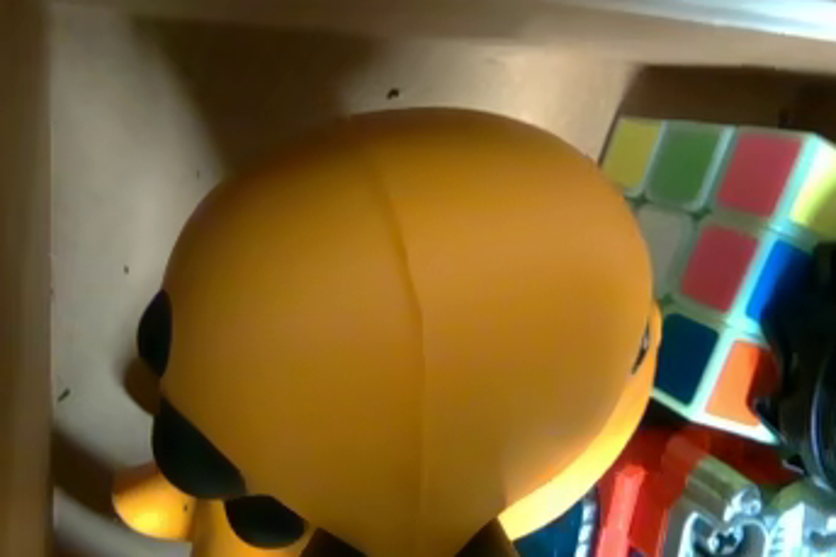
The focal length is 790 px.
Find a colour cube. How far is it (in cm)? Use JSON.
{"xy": [744, 193], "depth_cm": 15.2}
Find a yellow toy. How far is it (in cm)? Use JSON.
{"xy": [399, 332], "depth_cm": 7.0}
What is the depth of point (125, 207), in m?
0.158
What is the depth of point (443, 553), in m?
0.075
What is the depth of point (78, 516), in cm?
16.7
